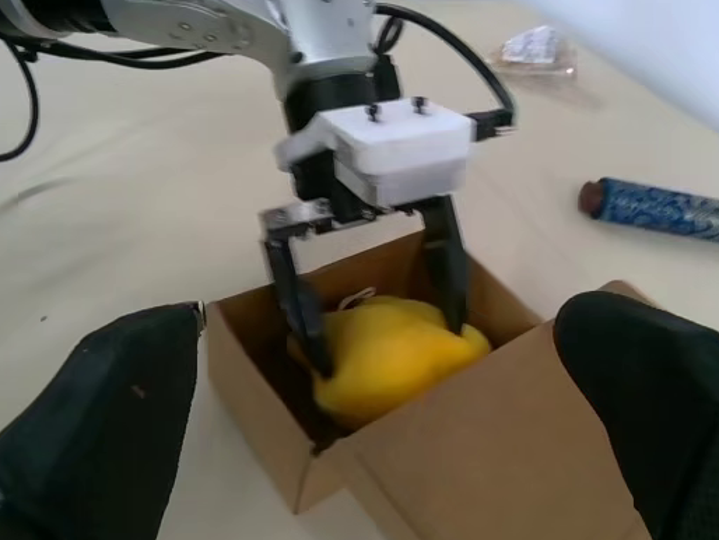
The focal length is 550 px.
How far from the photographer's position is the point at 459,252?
269mm

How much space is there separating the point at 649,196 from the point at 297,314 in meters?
0.36

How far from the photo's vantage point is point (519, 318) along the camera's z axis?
0.28 meters

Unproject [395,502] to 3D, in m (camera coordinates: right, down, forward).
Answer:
(0.012, 0.078, 0.182)

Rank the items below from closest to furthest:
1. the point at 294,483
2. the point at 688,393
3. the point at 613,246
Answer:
the point at 688,393 < the point at 294,483 < the point at 613,246

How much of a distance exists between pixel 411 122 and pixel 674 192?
0.37m

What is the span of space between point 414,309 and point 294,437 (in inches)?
3.48

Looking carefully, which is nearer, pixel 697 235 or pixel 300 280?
pixel 300 280

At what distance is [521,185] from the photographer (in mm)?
505

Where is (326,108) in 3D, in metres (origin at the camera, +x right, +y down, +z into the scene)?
(-0.015, -0.071, 0.244)

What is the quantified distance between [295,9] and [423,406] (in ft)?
0.58

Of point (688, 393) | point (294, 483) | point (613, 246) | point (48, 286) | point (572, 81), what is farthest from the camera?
point (572, 81)

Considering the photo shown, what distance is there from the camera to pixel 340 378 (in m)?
0.24

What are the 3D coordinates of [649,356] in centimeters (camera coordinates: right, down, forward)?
(3.9, 1.2, 7.3)

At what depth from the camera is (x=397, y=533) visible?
18.4cm

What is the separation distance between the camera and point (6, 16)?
10.27 inches

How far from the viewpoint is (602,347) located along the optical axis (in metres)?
0.09

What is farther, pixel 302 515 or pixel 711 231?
pixel 711 231

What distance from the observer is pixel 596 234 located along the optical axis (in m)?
0.47

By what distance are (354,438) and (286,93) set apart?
0.16 meters

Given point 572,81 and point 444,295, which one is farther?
point 572,81

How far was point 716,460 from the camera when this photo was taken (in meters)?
0.06

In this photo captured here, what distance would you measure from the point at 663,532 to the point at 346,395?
0.18 m
